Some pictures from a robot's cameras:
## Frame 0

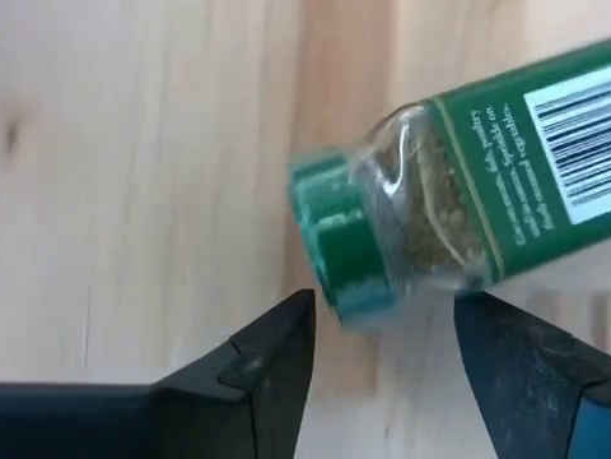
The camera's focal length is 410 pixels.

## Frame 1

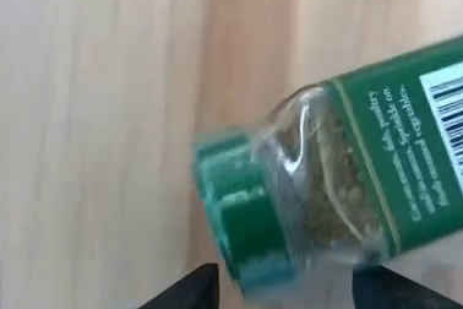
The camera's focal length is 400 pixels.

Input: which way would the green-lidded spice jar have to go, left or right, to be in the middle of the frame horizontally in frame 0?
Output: left
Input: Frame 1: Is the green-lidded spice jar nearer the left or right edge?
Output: right
